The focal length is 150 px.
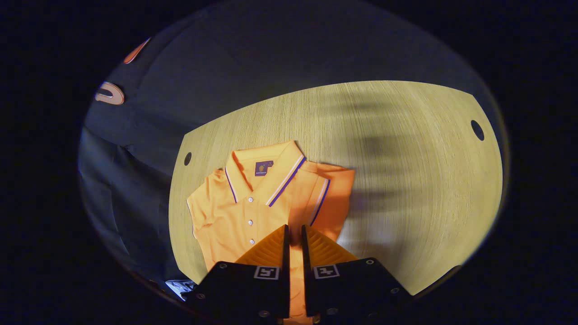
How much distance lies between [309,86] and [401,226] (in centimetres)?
33.9

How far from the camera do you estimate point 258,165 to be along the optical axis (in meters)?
0.269

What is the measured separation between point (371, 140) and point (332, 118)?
8.1cm

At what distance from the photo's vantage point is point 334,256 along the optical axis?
0.082m

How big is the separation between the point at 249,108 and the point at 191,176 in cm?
30.2

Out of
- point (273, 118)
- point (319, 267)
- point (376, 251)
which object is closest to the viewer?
point (319, 267)

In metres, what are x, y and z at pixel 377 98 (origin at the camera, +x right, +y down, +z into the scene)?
(0.162, -0.143, 0.205)

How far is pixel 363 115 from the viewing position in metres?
0.210

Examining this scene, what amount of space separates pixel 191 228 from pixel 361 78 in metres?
0.615

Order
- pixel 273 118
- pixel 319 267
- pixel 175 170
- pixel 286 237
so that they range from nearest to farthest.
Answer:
pixel 319 267 < pixel 286 237 < pixel 273 118 < pixel 175 170

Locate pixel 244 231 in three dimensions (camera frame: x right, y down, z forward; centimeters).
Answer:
(-8.4, 13.8, 23.5)

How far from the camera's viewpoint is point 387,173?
0.171 m

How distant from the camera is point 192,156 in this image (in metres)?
0.426

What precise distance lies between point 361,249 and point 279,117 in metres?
0.310

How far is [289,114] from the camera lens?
0.280 metres

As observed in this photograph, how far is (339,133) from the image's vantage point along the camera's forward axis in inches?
8.71

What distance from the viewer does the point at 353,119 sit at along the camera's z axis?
0.712ft

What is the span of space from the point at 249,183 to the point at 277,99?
0.228 m

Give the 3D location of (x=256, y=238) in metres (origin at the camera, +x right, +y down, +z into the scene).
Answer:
(-0.058, 0.143, 0.220)

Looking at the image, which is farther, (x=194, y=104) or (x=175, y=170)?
(x=175, y=170)

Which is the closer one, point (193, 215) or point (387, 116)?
point (387, 116)

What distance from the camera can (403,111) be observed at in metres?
0.176

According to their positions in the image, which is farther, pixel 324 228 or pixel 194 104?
pixel 194 104
